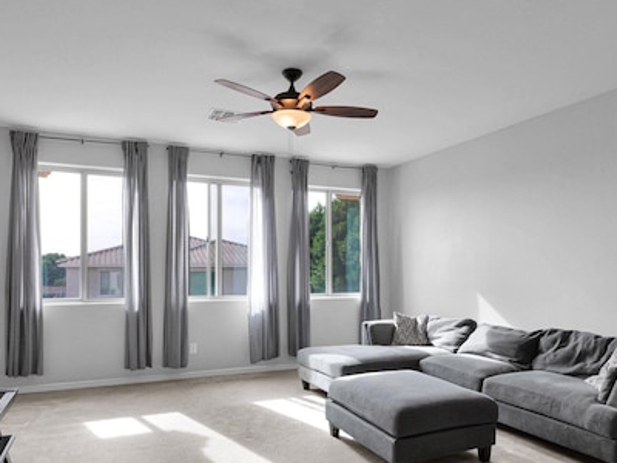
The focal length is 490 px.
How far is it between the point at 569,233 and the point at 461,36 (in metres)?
2.24

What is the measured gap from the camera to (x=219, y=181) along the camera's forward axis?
631cm

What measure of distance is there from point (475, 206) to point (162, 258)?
3.69 m

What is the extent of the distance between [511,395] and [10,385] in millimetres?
4910

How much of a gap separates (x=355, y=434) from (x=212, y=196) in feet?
12.5

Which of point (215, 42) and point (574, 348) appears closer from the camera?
point (215, 42)

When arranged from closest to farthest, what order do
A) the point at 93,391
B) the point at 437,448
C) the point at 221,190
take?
the point at 437,448 → the point at 93,391 → the point at 221,190

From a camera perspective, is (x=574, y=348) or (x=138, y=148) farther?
(x=138, y=148)

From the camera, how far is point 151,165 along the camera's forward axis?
5.86 meters

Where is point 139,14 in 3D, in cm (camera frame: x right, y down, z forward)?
(-98, -125, 299)

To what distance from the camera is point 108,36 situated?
3251mm

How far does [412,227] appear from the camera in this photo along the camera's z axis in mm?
6698

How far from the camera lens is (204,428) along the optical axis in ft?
12.9

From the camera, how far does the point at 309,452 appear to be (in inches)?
133

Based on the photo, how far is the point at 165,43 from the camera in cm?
335

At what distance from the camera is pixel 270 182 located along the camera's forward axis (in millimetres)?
6375

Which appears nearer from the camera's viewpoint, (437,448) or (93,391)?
(437,448)

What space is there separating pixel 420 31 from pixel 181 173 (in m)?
3.55

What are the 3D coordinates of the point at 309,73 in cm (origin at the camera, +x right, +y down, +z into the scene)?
(1, -118, 380)

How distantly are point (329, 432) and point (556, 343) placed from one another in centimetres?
213

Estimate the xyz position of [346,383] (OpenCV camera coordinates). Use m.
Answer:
(0.29, 1.16, 3.66)

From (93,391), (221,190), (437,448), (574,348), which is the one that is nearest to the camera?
(437,448)

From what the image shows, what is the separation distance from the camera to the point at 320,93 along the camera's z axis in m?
3.45
